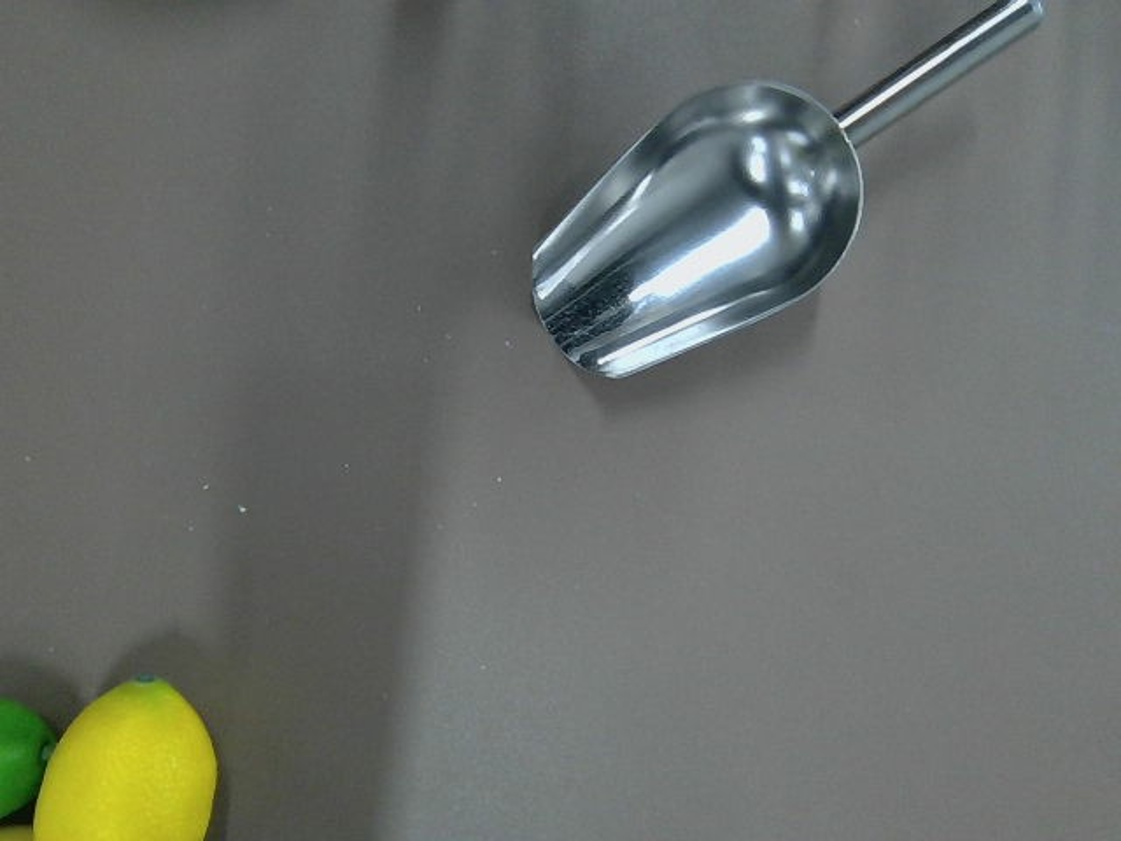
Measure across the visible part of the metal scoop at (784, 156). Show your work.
Physical size ≈ 8.2 cm
Endpoints: (725, 87), (852, 235)
Apparent size = sqrt((852 - 725)^2 + (235 - 87)^2) = 195 px
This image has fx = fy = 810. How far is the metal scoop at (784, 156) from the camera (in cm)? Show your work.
Distance = focal length * physical size / apparent size = 810 * 8.2 / 195 = 34.1 cm
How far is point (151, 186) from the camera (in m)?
0.37
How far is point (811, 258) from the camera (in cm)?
34.6
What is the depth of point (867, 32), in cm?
38.3
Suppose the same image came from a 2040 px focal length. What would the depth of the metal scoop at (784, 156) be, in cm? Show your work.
Distance = focal length * physical size / apparent size = 2040 * 8.2 / 195 = 85.8 cm
